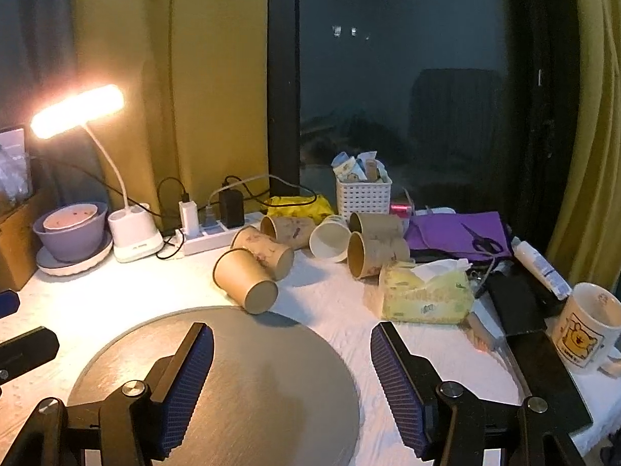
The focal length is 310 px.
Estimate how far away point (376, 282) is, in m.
0.464
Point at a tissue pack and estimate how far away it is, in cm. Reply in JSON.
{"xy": [428, 290], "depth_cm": 35.4}
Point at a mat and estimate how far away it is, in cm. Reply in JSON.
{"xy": [246, 395], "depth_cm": 28.6}
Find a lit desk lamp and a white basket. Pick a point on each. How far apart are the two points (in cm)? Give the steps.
Lit desk lamp: at (134, 232), depth ≈ 55.6 cm
White basket: at (363, 199), depth ≈ 55.4 cm
Difference across the image ≈ 44.2 cm
Depth difference = 55.6 − 55.4 = 0.2 cm
Distance = √(difference across the image² + depth difference²) = √(44.2² + 0.2²) = 44.2 cm
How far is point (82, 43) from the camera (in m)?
0.370
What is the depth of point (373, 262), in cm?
44.0
